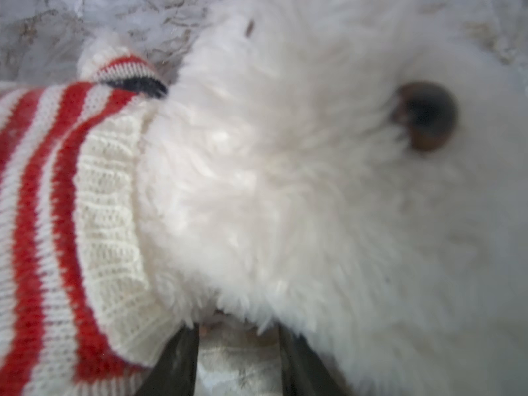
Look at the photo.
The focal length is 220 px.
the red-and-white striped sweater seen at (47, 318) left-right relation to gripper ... left
